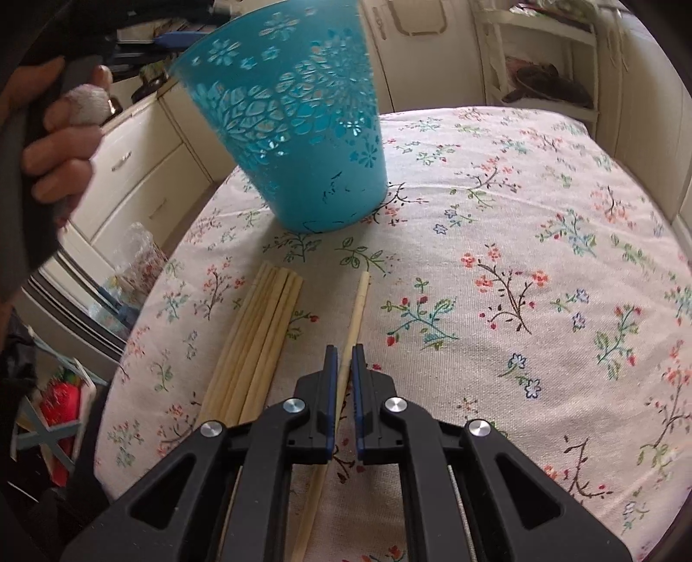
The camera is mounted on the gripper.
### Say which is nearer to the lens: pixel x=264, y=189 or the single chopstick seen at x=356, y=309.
the single chopstick seen at x=356, y=309

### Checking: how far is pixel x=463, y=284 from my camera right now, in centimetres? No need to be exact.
14 cm

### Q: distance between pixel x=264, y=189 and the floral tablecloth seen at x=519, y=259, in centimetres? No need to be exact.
17 cm

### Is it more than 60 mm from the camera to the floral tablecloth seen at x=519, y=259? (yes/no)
yes

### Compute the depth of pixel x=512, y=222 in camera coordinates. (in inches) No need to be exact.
6 in

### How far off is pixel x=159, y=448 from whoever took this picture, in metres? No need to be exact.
0.12 m

